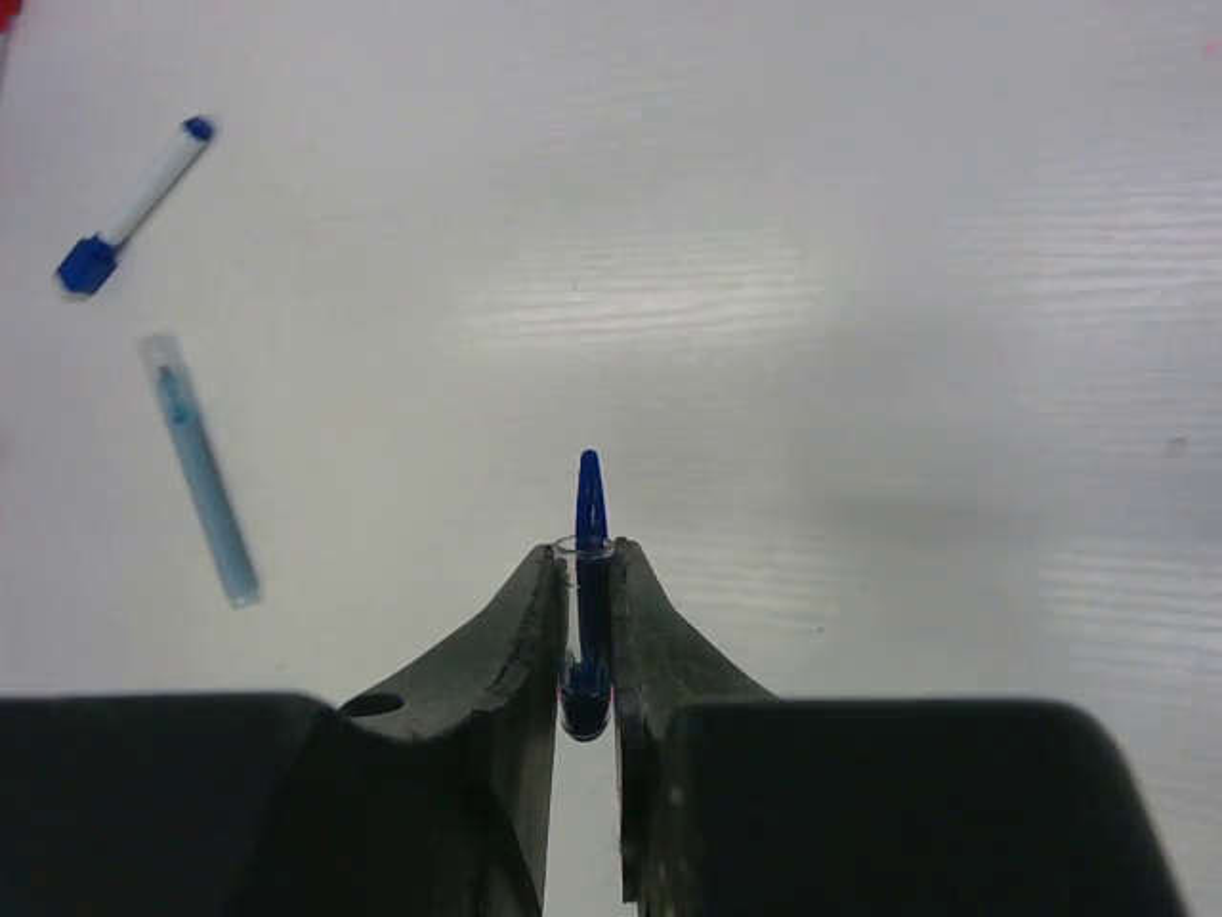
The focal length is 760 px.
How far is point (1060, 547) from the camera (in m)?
0.191
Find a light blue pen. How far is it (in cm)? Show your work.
Pixel: (159, 352)
Opposite edges: (154, 336), (248, 603)
Apparent span = √((248 − 154)² + (603 − 336)²) = 283 px
Actual span ≈ 12.0 cm
Depth = focal length × actual span ÷ apparent span = 760 × 12.0 ÷ 283 = 32.2 cm
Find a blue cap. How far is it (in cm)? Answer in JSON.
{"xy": [86, 268], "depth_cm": 31.4}
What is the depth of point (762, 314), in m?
0.213
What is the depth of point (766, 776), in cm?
3.1
